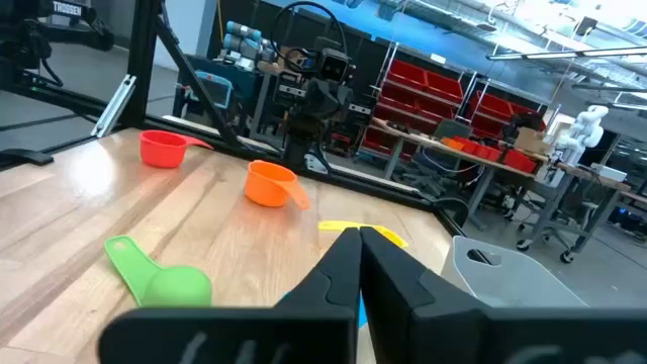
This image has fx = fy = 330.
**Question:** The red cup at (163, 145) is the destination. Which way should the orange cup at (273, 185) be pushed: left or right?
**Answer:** left

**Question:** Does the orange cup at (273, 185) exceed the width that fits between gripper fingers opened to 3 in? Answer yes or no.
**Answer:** yes

